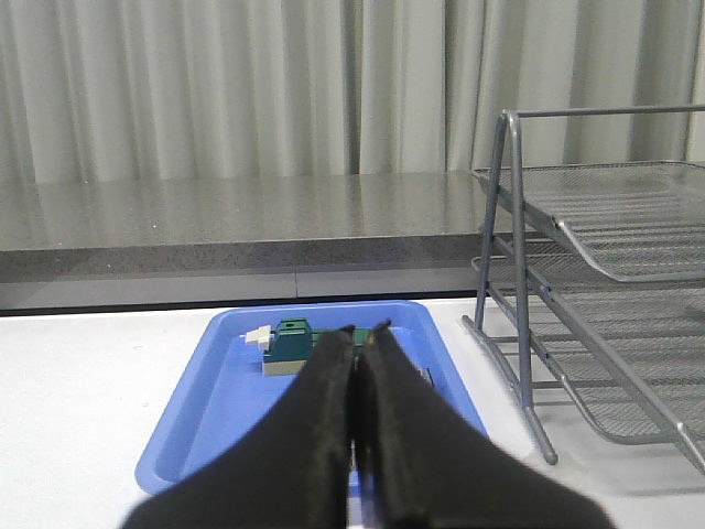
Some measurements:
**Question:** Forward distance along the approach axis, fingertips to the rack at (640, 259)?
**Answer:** 33 cm

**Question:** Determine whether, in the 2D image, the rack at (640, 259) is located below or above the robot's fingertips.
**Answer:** above

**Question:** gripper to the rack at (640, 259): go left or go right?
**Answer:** right

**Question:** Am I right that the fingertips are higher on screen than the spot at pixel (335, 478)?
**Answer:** yes

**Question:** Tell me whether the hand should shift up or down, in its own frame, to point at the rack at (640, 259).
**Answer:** down

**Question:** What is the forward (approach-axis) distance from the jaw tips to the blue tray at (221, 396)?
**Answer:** 35 cm

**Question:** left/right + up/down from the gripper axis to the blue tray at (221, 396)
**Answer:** 12 cm to the left, 25 cm down

